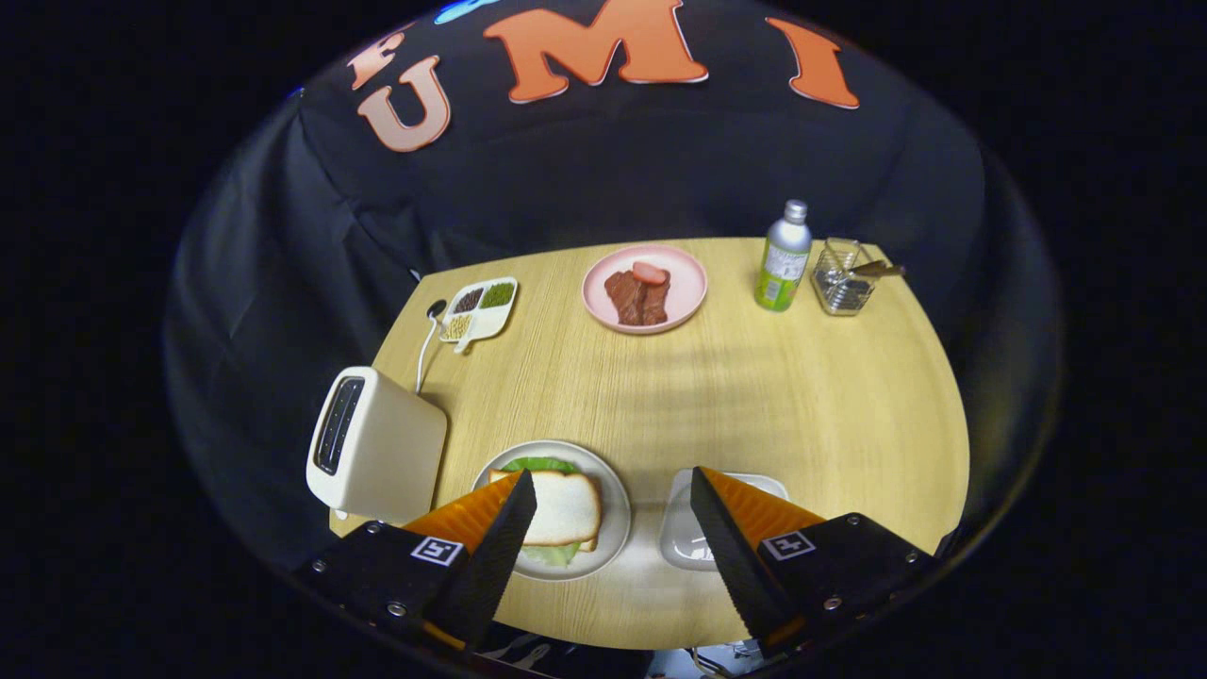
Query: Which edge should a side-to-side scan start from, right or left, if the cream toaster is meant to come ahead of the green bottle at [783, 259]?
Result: left
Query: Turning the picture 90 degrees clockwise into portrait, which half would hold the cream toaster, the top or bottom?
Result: top
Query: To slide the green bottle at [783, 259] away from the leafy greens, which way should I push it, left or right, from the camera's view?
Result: right
